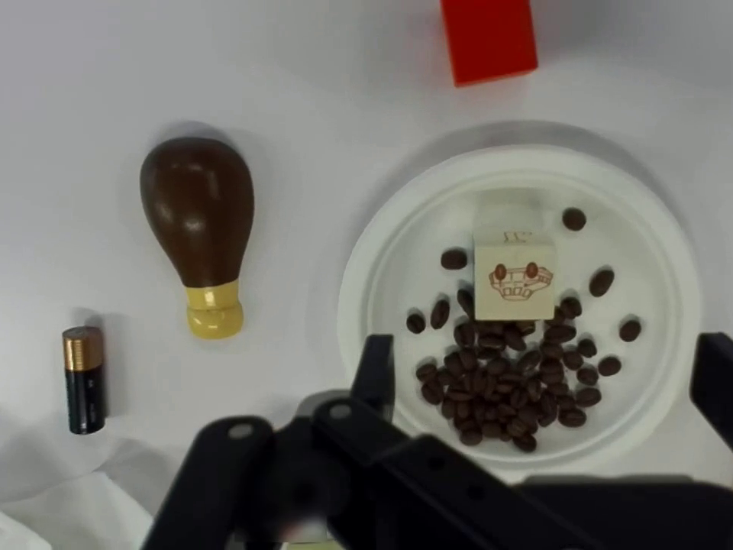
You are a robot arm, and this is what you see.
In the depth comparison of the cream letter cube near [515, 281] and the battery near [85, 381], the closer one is the cream letter cube.
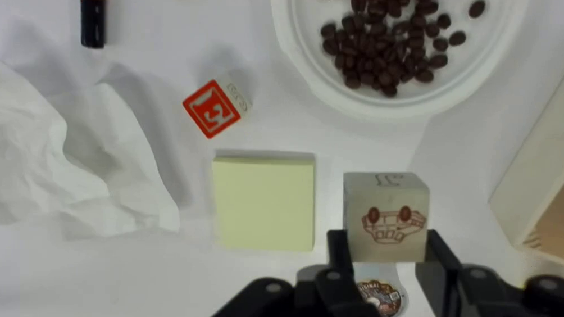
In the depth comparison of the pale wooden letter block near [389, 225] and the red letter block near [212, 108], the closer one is the pale wooden letter block.
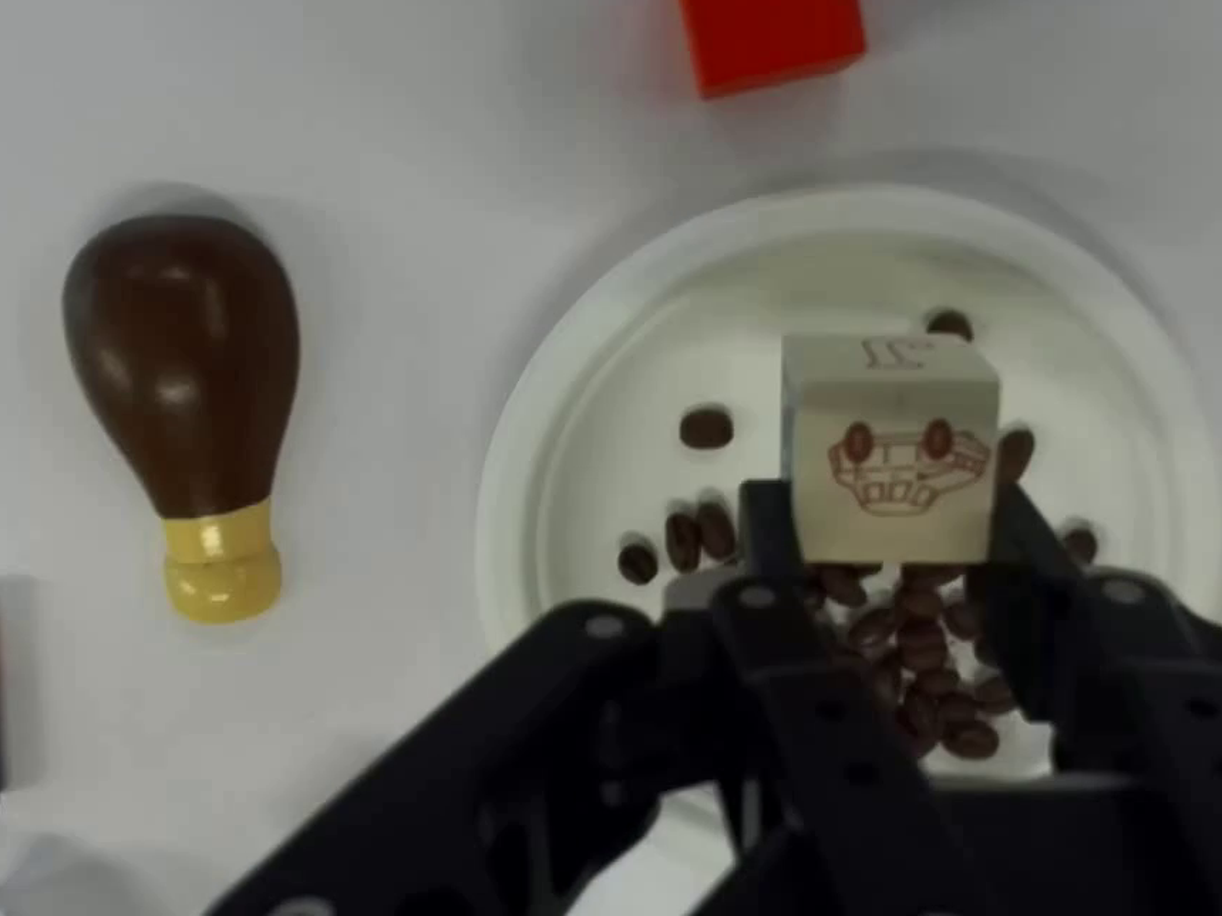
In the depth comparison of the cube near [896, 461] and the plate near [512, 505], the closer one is the cube.
